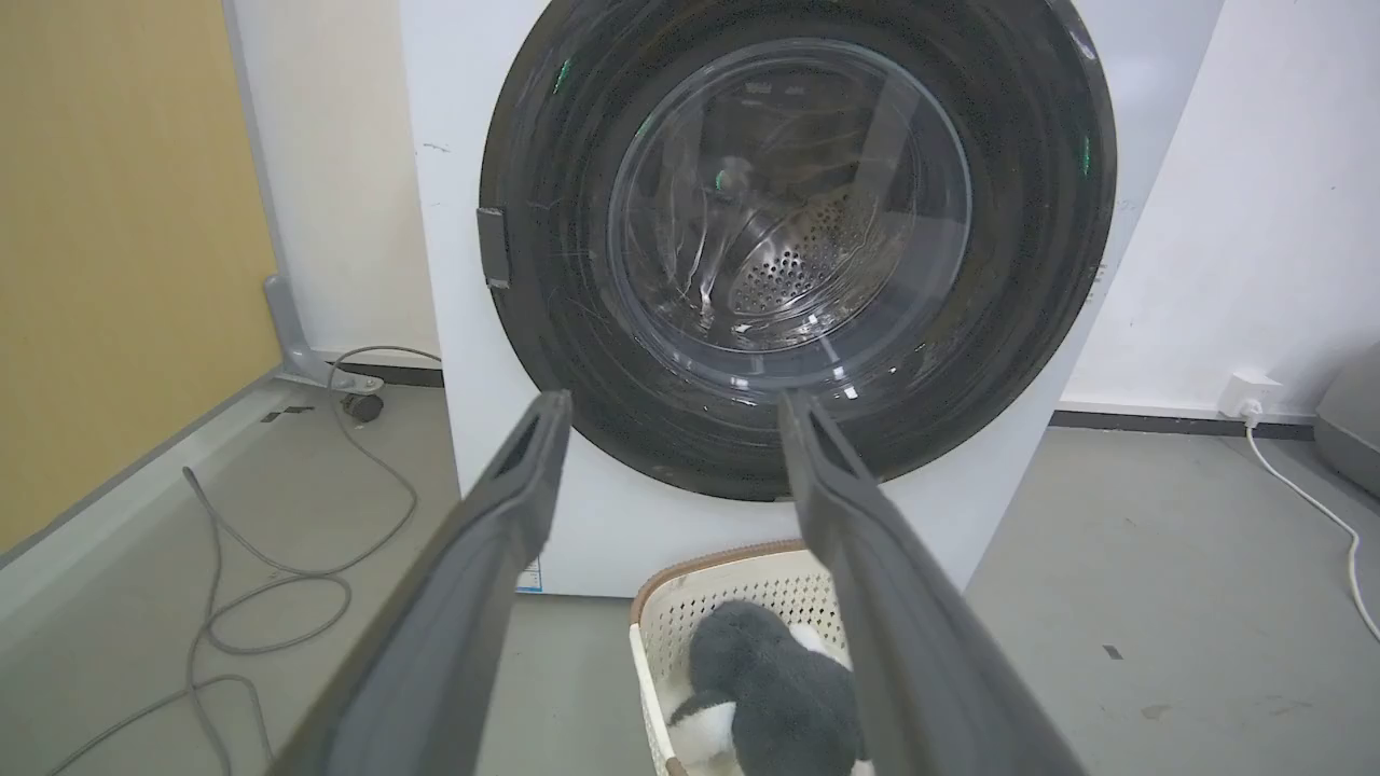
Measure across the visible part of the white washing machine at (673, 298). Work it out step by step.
True size: about 60.2 cm
Edge pixels: (435, 298), (1102, 298)
Apparent size = 1102 - 435 = 667 px
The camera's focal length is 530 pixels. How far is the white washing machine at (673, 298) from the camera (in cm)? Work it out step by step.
Depth = focal length * true size / apparent size = 530 * 60.2 / 667 = 47.8 cm
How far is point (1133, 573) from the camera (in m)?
0.795
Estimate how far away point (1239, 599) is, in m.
0.754
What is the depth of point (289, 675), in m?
0.571
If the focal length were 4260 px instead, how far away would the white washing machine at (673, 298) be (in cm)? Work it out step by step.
Depth = focal length * true size / apparent size = 4260 * 60.2 / 667 = 384.5 cm
